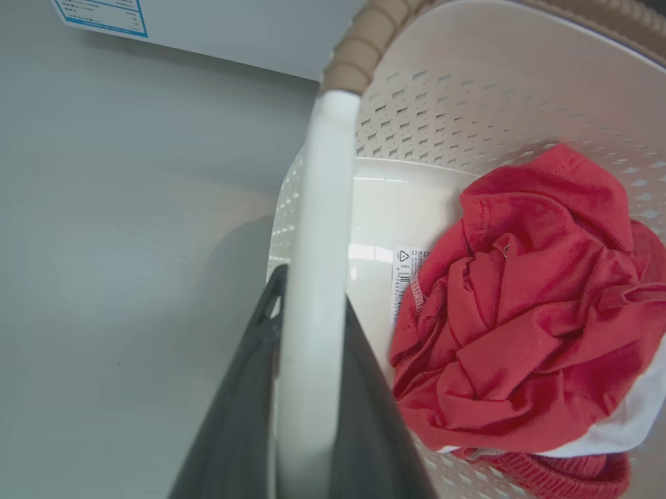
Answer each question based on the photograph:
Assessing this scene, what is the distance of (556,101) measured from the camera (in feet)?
0.556

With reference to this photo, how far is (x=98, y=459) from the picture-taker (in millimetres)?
171

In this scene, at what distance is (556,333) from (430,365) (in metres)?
0.070

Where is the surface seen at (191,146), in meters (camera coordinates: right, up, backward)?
(-0.087, 0.064, -0.202)

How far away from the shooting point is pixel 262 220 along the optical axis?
0.219 m

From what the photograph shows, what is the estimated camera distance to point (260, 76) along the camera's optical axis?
222mm

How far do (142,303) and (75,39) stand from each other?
15.6 centimetres

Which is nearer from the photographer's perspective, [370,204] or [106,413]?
[106,413]

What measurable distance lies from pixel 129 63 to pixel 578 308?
0.958 ft

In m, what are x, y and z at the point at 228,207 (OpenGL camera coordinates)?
(-0.066, 0.027, -0.210)

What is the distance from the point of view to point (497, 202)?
23.2 cm

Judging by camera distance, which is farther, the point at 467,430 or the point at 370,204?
the point at 370,204

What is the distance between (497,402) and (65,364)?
235 mm

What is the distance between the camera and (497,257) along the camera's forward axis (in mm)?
218

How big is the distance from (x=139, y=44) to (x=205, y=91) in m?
0.045

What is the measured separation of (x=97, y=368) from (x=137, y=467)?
65 millimetres

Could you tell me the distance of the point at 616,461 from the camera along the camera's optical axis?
0.192 metres

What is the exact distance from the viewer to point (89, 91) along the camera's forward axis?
179 millimetres

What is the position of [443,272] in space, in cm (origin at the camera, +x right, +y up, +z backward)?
(7.4, -1.5, -23.4)

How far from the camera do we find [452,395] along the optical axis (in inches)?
7.37
